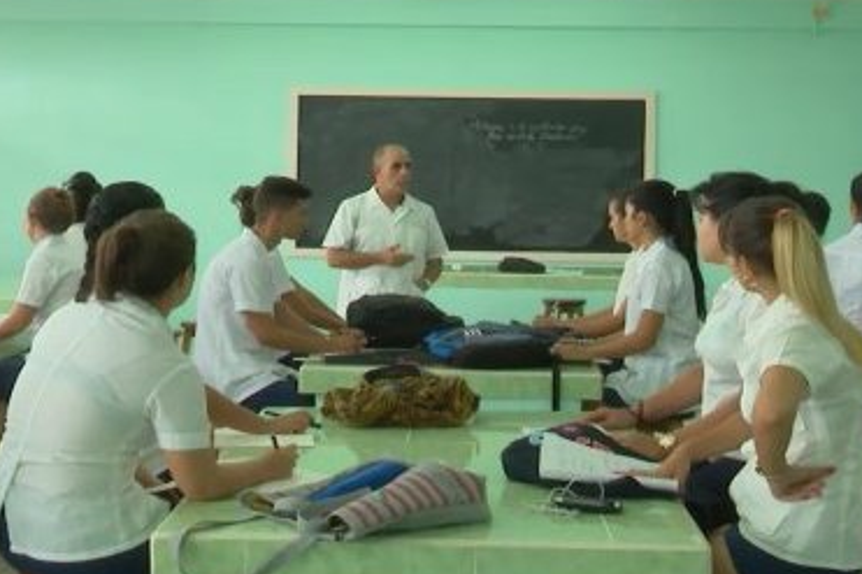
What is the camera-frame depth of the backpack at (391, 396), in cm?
393.9
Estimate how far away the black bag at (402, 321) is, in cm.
543.0
